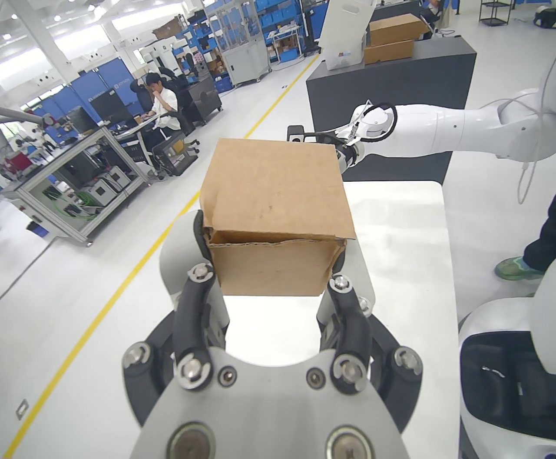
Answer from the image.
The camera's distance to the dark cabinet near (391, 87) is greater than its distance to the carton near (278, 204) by 33.0 in.
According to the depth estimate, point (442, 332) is 16.0 in from the camera.
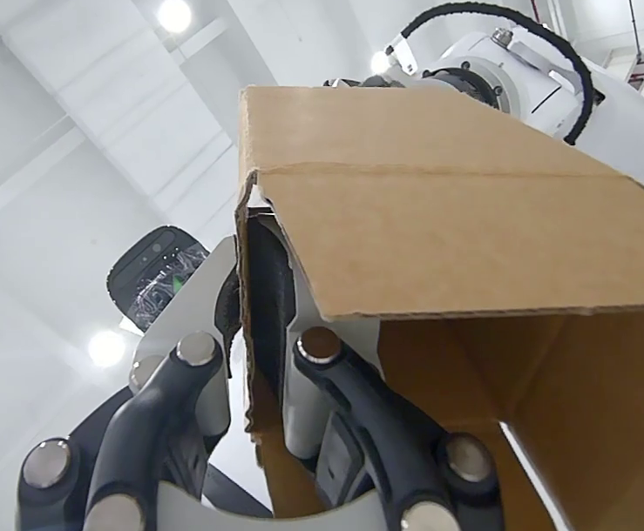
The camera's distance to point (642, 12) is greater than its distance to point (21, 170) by 113.2 in.
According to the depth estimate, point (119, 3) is 149.0 in from the camera.
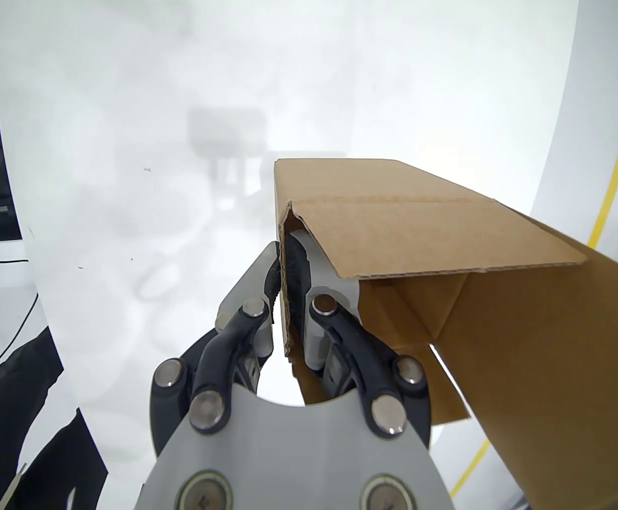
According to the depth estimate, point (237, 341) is 2.5 in from the camera.
